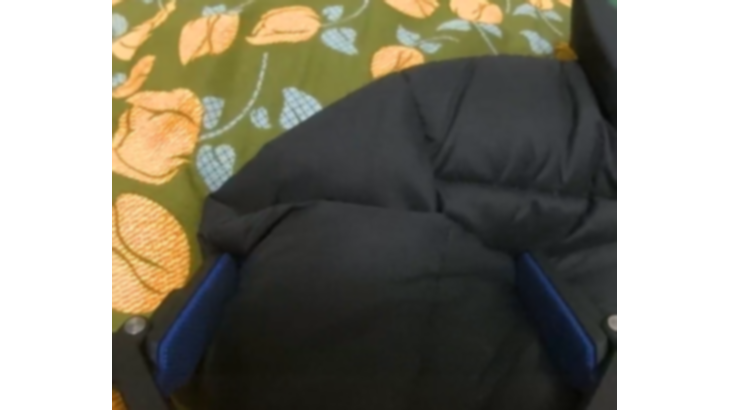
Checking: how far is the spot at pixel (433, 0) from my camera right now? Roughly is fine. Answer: 17 cm
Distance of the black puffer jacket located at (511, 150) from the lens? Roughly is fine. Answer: 10 cm
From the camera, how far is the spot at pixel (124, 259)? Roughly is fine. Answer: 9 cm
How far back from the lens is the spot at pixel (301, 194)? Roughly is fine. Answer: 10 cm
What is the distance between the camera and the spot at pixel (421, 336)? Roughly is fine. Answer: 8 cm
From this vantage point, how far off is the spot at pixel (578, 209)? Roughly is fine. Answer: 10 cm
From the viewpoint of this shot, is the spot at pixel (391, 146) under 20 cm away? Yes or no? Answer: Yes
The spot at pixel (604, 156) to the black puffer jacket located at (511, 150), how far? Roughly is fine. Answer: 4 cm
